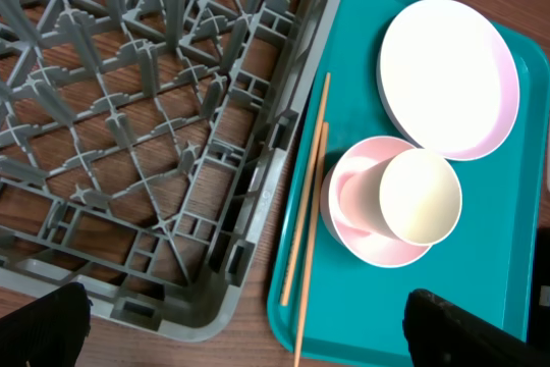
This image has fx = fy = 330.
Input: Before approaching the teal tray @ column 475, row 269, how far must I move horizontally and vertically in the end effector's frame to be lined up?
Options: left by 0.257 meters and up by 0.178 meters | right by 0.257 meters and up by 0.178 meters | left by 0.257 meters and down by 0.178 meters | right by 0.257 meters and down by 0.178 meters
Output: right by 0.257 meters and down by 0.178 meters
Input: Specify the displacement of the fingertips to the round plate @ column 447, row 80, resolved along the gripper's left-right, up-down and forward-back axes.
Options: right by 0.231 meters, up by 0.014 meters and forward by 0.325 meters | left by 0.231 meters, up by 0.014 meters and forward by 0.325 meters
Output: right by 0.231 meters, up by 0.014 meters and forward by 0.325 meters
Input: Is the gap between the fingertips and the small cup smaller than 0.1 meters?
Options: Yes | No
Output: No
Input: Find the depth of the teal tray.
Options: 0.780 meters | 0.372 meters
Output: 0.372 meters
